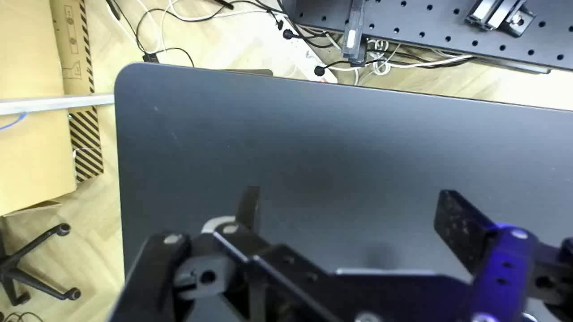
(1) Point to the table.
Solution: (215, 133)
